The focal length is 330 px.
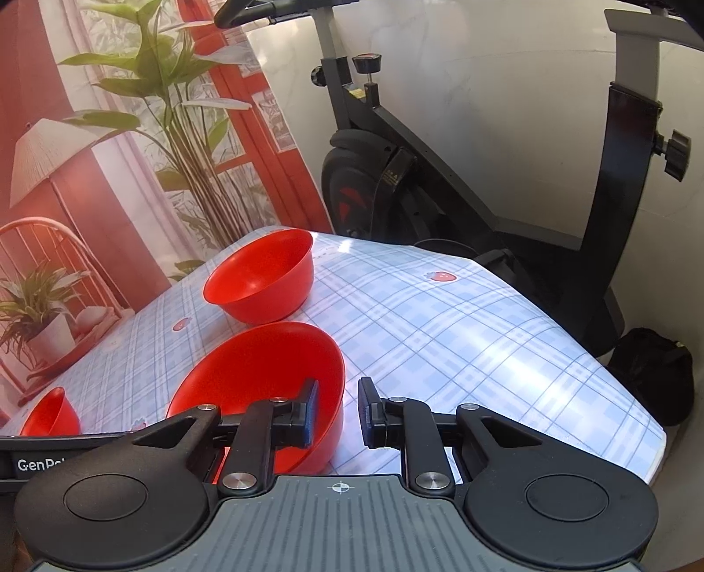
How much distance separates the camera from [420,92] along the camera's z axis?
29.36 inches

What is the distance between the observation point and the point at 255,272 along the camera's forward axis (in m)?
0.353

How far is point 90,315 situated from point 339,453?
696 mm

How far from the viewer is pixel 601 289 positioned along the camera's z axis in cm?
35.0

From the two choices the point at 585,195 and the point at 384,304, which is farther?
the point at 585,195

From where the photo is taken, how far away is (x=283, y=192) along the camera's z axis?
0.686 meters

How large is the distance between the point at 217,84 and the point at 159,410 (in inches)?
24.46

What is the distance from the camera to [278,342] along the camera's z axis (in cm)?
19.3

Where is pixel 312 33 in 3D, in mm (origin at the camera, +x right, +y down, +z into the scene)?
(-84, -911, 814)

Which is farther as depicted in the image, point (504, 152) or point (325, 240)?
point (504, 152)

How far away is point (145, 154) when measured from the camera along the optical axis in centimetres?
53.1

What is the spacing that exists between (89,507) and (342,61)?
0.749 m

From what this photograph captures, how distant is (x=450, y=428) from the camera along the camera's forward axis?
84 millimetres

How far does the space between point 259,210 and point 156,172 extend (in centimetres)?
24.4

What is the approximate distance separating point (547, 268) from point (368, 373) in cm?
38.2

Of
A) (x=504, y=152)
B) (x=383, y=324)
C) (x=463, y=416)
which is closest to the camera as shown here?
(x=463, y=416)

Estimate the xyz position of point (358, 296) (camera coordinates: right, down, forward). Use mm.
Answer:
(18, -9, 290)

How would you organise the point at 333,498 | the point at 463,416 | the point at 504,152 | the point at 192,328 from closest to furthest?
1. the point at 333,498
2. the point at 463,416
3. the point at 192,328
4. the point at 504,152

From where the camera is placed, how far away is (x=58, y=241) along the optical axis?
492 mm

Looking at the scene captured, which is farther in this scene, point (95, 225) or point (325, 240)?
point (95, 225)

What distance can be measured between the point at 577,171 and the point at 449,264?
50.2 centimetres

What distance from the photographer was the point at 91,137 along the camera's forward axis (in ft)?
1.477

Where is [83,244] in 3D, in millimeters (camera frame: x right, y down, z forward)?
(-531, -130, 529)
